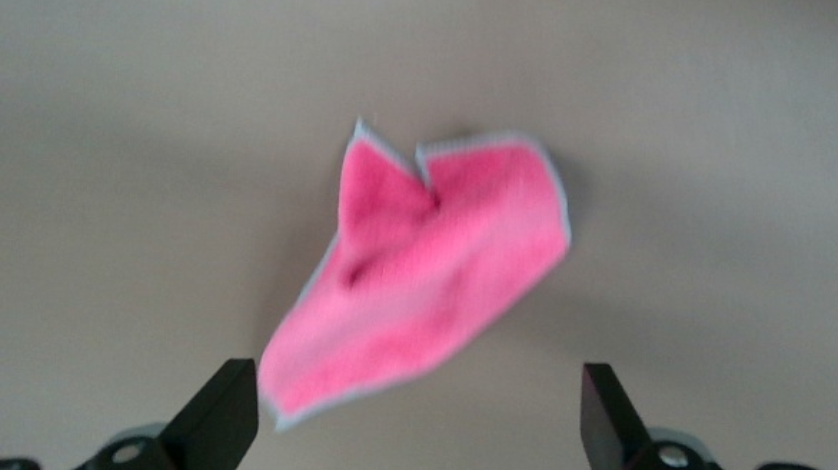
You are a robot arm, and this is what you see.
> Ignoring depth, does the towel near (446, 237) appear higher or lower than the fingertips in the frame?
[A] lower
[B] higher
B
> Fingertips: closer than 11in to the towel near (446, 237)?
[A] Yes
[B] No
A
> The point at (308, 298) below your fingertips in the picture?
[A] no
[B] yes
A
